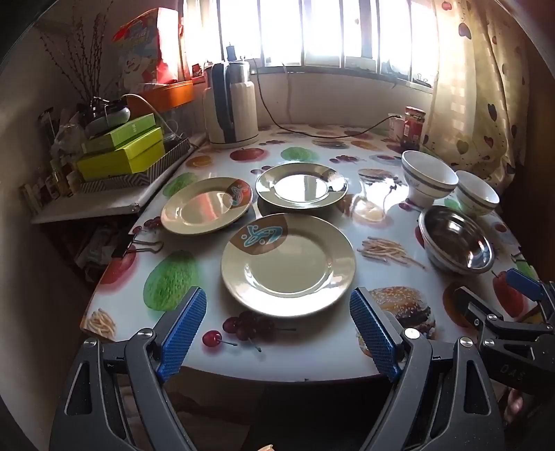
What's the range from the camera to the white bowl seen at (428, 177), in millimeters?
about 250 millimeters
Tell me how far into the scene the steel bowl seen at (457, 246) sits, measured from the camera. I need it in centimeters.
about 23 centimeters
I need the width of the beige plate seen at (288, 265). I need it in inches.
about 6 inches
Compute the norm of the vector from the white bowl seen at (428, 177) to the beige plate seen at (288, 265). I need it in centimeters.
about 25 centimeters
